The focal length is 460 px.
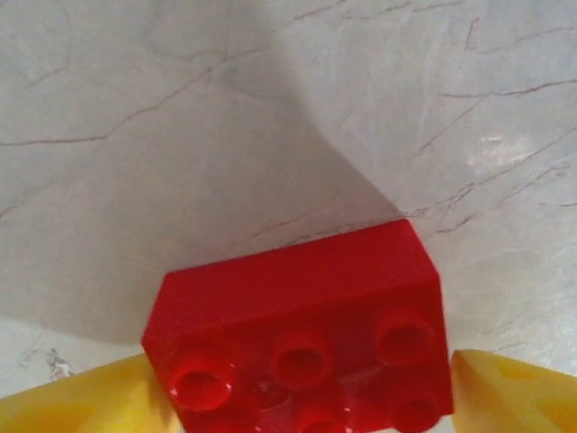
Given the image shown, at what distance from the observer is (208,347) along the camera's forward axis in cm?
7.5

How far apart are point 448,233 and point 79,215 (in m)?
0.068

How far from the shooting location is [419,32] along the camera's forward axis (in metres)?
0.071

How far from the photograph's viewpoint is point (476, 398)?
0.079 meters

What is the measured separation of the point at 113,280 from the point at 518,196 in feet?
0.257

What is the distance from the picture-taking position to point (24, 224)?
0.085 meters

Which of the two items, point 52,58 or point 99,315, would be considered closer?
point 52,58

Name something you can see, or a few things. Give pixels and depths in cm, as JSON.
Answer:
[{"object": "red lego", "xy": [302, 345], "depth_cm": 7.2}]

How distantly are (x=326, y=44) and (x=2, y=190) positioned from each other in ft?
0.199

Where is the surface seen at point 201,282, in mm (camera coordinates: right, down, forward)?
(-16, 12, 85)

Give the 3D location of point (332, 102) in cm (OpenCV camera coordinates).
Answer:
(0.7, -1.9, 7.6)

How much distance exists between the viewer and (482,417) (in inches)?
3.05

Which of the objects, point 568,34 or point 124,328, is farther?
point 124,328

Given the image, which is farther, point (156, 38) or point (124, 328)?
point (124, 328)

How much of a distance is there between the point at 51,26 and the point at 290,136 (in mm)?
40

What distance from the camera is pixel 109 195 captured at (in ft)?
0.271

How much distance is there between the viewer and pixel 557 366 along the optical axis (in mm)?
105

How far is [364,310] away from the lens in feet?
0.239
